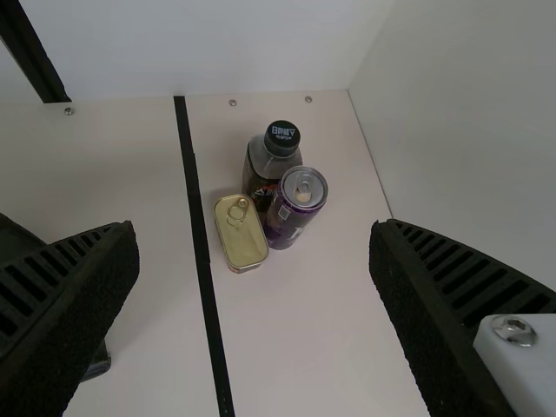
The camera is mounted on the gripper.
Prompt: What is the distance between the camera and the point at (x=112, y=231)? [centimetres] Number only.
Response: 9.6

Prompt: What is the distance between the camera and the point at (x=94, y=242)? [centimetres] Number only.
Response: 9.1

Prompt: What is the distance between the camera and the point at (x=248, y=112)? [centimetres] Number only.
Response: 59.3

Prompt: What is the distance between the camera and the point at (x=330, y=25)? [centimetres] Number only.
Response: 51.1

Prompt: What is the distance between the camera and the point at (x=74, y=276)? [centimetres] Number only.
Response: 7.7

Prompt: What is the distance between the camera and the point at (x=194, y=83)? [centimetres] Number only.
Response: 56.1

